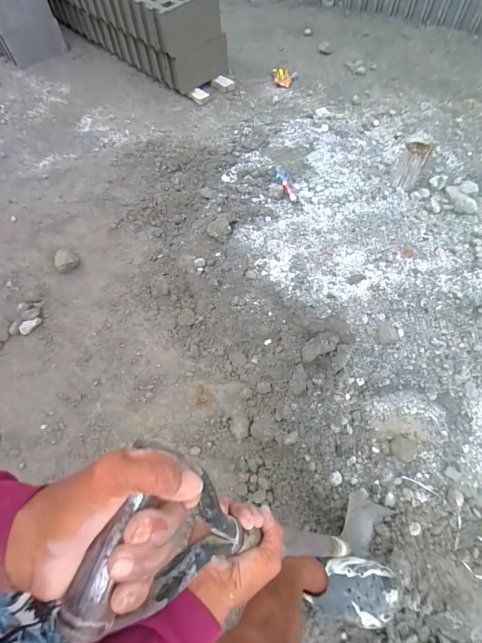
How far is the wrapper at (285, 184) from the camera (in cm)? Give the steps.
Endpoints: (277, 166), (293, 202)
Actual size ≈ 16.3 cm
Size in the image = √((293 - 277)² + (202 - 166)²) = 39 px
Focal length ≈ 330 px
Depth = focal length · actual size / size in the image = 330 · 16.3 / 39 = 137.9 cm
